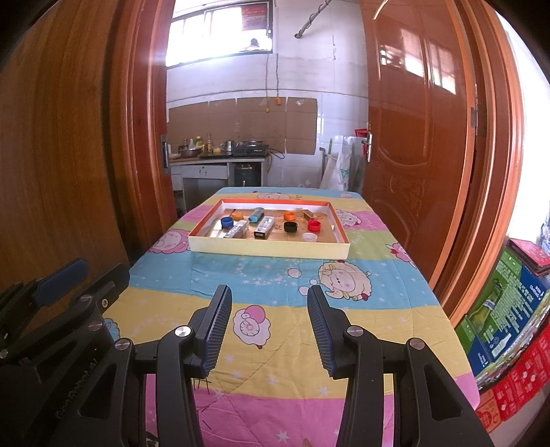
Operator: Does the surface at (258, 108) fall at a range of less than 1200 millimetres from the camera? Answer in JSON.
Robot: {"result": false}
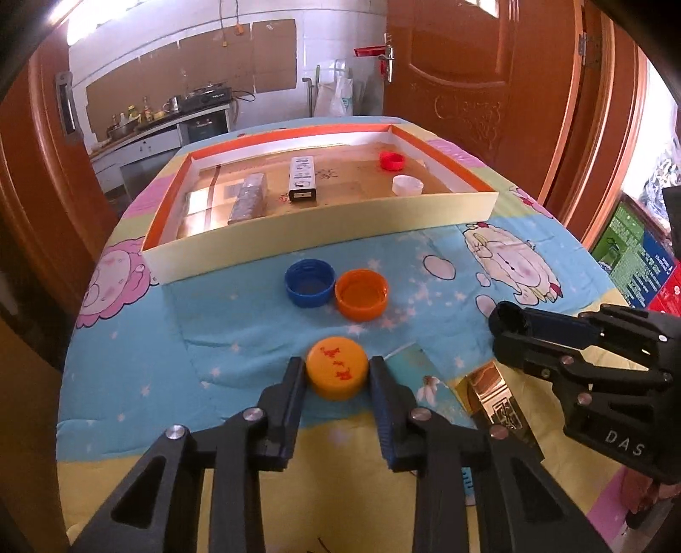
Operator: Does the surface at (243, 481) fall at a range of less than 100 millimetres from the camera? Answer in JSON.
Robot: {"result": true}
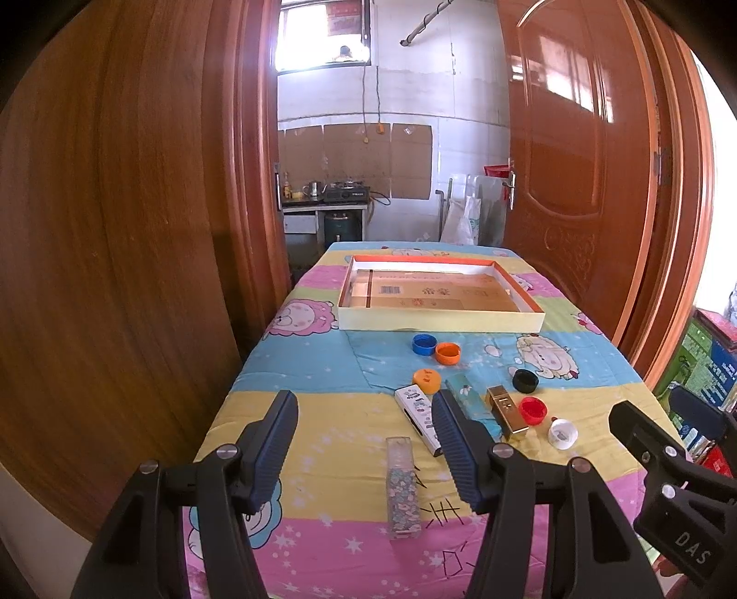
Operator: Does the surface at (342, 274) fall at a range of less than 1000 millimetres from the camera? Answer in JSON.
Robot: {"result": true}
